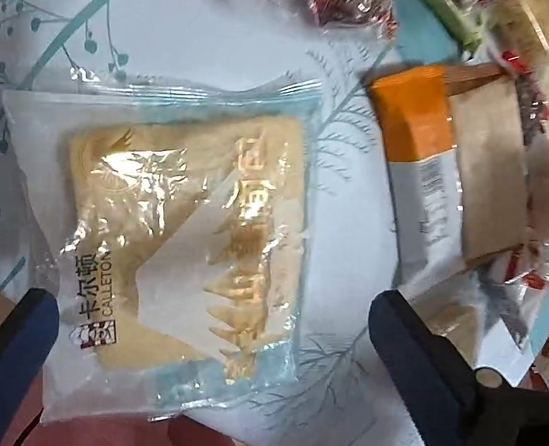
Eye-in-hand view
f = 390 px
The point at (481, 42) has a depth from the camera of 21.8 cm.
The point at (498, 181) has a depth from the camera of 22.2 cm.
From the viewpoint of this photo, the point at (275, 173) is 15.6 cm away.
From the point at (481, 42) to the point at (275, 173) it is 18.6 cm.
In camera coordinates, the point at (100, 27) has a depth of 14.5 cm.
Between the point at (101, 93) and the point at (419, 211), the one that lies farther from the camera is the point at (419, 211).
